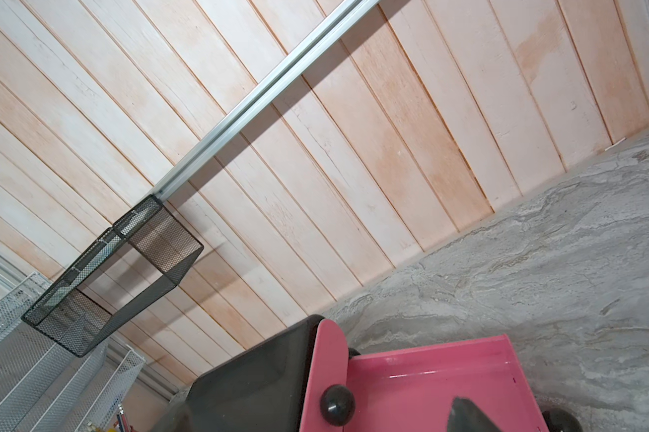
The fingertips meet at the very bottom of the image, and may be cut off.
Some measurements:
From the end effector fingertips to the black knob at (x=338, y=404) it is 8.1 in.
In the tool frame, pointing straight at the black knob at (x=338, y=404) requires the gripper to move down.
